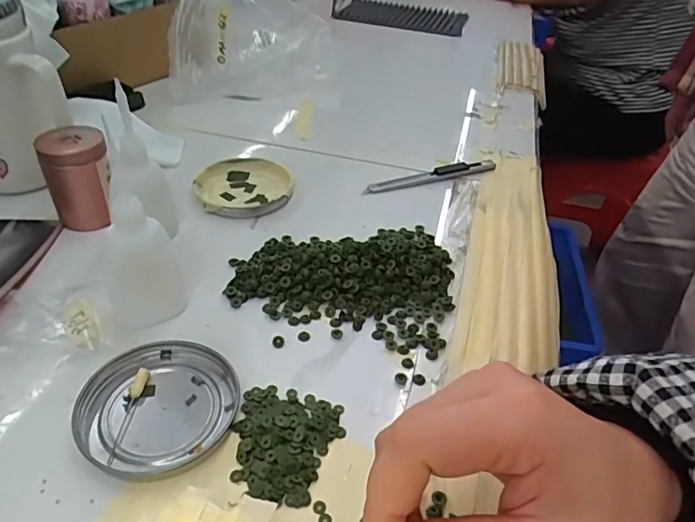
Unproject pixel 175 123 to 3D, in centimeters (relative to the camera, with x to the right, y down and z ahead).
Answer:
(-18.2, -14.6, 56.1)

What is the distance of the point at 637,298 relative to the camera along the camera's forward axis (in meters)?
0.961

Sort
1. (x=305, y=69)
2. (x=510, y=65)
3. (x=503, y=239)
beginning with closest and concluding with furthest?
1. (x=503, y=239)
2. (x=305, y=69)
3. (x=510, y=65)

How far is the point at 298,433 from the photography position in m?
0.264

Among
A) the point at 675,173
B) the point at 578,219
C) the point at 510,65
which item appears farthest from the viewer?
the point at 578,219

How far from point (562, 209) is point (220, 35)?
139.0 centimetres

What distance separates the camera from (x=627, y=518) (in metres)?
0.184

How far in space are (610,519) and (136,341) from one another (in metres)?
0.257

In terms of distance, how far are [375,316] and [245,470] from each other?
5.00 inches

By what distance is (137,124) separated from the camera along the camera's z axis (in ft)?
1.591

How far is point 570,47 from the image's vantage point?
3.508 ft

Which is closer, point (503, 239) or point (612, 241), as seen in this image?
point (503, 239)

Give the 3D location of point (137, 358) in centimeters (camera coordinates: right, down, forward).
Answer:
(-11.8, 5.4, 29.6)

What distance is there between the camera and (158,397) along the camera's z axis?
282 mm

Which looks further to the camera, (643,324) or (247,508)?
(643,324)

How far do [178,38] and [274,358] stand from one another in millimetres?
421

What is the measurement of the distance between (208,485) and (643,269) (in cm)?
89.8

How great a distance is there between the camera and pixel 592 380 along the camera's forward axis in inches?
8.95

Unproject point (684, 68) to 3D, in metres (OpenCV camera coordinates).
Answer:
(0.477, -0.273, 0.747)

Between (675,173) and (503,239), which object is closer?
(503,239)

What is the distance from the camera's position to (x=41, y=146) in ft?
1.180

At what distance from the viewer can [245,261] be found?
372 mm

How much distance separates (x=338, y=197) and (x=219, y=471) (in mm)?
300
